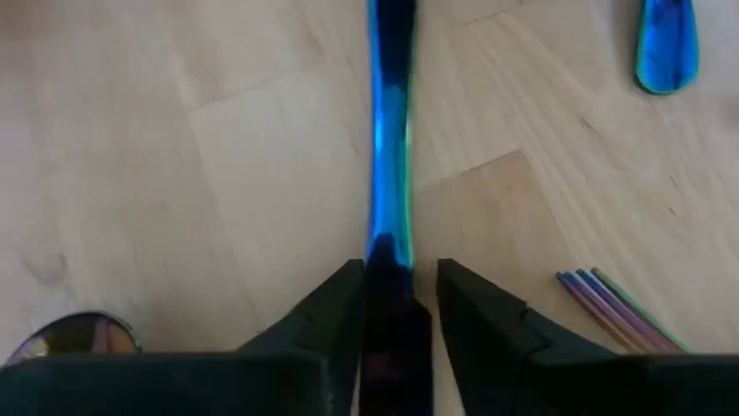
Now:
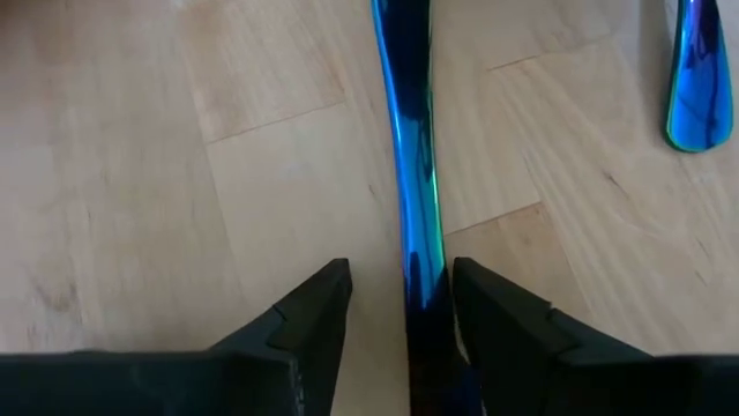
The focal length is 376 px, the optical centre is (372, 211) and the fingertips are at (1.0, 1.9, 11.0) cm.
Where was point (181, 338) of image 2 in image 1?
[178, 306]
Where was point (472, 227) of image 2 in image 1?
[455, 176]
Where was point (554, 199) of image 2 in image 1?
[533, 146]
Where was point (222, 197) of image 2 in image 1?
[207, 163]
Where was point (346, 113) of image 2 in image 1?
[326, 72]
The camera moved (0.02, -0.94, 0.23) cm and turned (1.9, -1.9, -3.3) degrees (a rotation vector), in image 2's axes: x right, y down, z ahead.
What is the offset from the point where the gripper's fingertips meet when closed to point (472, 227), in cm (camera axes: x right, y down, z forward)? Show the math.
In image 1: (455, 176)
Lens distortion: small
Without the rotation = (455, 176) rotated by (-1.9, 1.9, 3.3) degrees = (469, 194)
Parallax in y = 194 − 227 = -33 px
Pixels from centre = 194 − 211 = -17 px
Depth = (focal length × move down − pixels from centre × move ahead) ÷ parallax = (376 × (-0.94) − (-17) × 0.23) ÷ (-33) = (-353.44 − (-3.91)) ÷ (-33) = -349.53 ÷ (-33) = 10.6 cm
Right of the camera = (x − centre x) × depth ÷ focal length = (472 − 372) × 10.6 ÷ 376 = 2.8 cm
Down from the camera = (y − centre y) × depth ÷ focal length = (227 − 211) × 10.6 ÷ 376 = 0.5 cm
From the fingertips = (right, down, depth) − fingertips = (2.8, 0.5, 10.6) − (1.0, 1.9, 11.0) = (1.8, -1.4, -0.4) cm
Would the fingertips close on that exact spot? maybe
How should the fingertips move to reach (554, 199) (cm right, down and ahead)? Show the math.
In image 1: (533, 146)
Lens distortion: small
Without the rotation = (533, 146) rotated by (-1.9, 1.9, 3.3) degrees = (550, 168)
Parallax in y = 168 − 199 = -31 px
Pixels from centre = 168 − 211 = -43 px
Depth = (focal length × move down − pixels from centre × move ahead) ÷ parallax = (376 × (-0.94) − (-43) × 0.23) ÷ (-31) = (-353.44 − (-9.89)) ÷ (-31) = -343.55 ÷ (-31) = 11.1 cm
Right of the camera = (x − centre x) × depth ÷ focal length = (554 − 372) × 11.1 ÷ 376 = 5.4 cm
Down from the camera = (y − centre y) × depth ÷ focal length = (199 − 211) × 11.1 ÷ 376 = -0.4 cm
From the fingertips = (right, down, depth) − fingertips = (5.4, -0.4, 11.1) − (1.0, 1.9, 11.0) = (4.4, -2.3, 0.1) cm
Would the fingertips close on that exact spot? no
